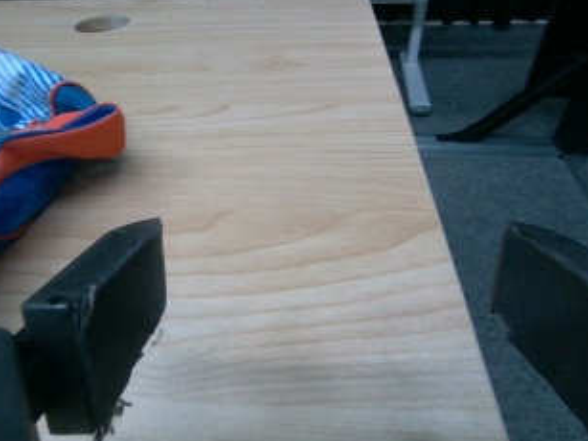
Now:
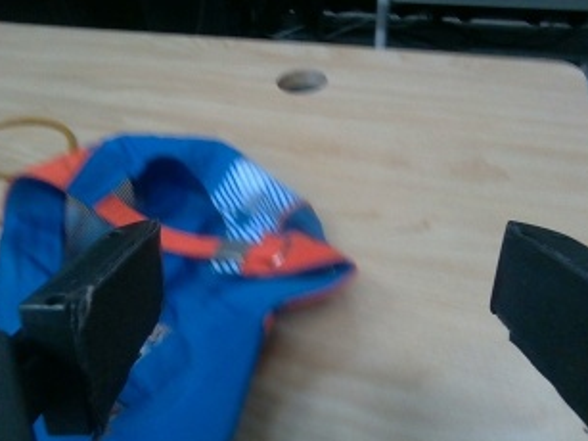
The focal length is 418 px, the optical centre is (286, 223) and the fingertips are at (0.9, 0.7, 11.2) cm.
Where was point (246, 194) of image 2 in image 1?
[5, 85]
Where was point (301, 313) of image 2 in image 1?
[82, 188]
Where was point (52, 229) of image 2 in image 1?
out of view
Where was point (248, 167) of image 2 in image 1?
[4, 58]
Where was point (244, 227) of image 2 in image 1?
[8, 122]
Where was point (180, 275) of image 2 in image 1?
out of view
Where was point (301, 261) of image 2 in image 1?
[60, 122]
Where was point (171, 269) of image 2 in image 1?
out of view
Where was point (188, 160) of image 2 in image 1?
out of view
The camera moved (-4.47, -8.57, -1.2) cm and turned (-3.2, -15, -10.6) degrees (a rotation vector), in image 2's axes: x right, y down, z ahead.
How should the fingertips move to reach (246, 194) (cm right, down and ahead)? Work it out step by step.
Same point in image 1: (5, 85)
Lens distortion: small
Without the rotation = (5, 85) rotated by (3.2, 15, 10.6) degrees = (166, 41)
Parallax in y = 41 - 194 = -153 px
Pixels from centre = 41 - 223 = -182 px
Depth = (focal length · move down - pixels from centre · move ahead) / parallax = (418 · (-8.57) - (-182) · (-1.2)) / (-153) = (-3582.26 - 218.4) / (-153) = -3800.66 / (-153) = 24.8 cm
Right of the camera = (x - centre x) · depth / focal length = (246 - 286) · 24.8 / 418 = -2.4 cm
Down from the camera = (y - centre y) · depth / focal length = (194 - 223) · 24.8 / 418 = -1.7 cm
Offset = (right, down, depth) - fingertips = (-2.4, -1.7, 24.8) - (0.9, 0.7, 11.2) = (-3.3, -2.4, 13.6) cm
Between the fingers? no
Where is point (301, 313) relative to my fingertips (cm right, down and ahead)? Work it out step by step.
Same point in image 1: (82, 188)
Lens distortion: small
Without the rotation = (82, 188) rotated by (3.2, 15, 10.6) degrees = (214, 144)
Parallax in y = 144 - 313 = -169 px
Pixels from centre = 144 - 223 = -79 px
Depth = (focal length · move down - pixels from centre · move ahead) / parallax = (418 · (-8.57) - (-79) · (-1.2)) / (-169) = (-3582.26 - 94.8) / (-169) = -3677.06 / (-169) = 21.8 cm
Right of the camera = (x - centre x) · depth / focal length = (301 - 286) · 21.8 / 418 = 0.8 cm
Down from the camera = (y - centre y) · depth / focal length = (313 - 223) · 21.8 / 418 = 4.7 cm
Offset = (right, down, depth) - fingertips = (0.8, 4.7, 21.8) - (0.9, 0.7, 11.2) = (-0.1, 4.0, 10.6) cm
Between the fingers? no
